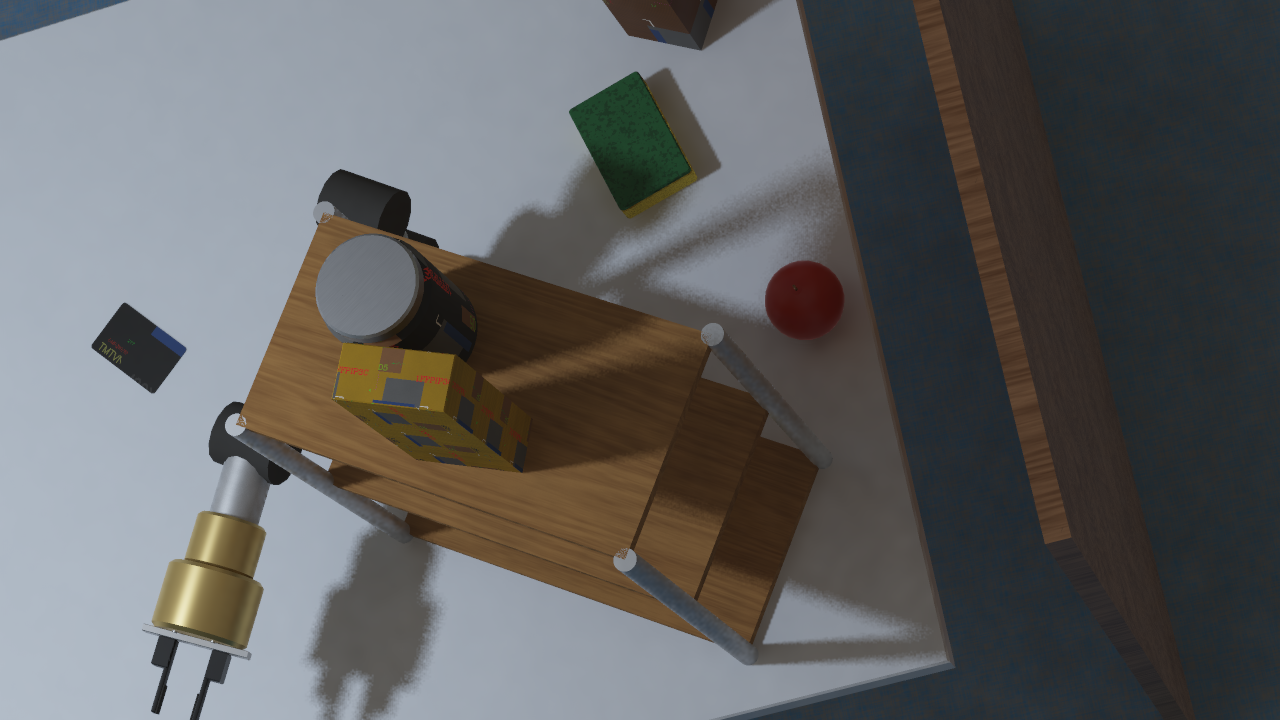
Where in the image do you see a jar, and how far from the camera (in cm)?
(393, 298), 224.2 cm

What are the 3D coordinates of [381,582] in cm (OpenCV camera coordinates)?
(-23.4, 20.1, 275.0)

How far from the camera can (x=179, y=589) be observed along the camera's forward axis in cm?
257.2

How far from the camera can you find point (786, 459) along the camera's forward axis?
2666mm

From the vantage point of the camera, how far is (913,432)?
3284 mm

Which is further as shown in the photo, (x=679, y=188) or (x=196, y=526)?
(x=679, y=188)

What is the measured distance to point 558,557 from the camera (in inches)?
98.25

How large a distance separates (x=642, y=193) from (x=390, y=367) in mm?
628

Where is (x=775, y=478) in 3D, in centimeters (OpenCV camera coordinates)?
(11.9, 10.4, 266.4)

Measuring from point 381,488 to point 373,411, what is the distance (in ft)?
1.209

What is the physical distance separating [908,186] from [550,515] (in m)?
1.163

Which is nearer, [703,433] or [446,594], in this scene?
[703,433]

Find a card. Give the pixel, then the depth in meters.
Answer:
[138,348], 2.883 meters

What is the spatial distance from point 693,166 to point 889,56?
69.4 cm

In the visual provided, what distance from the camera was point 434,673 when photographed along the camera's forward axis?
271.2cm

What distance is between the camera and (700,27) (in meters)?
2.792

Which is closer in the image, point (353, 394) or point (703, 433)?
point (353, 394)

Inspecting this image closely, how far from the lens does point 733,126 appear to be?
2.779m

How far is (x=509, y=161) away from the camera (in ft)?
9.289
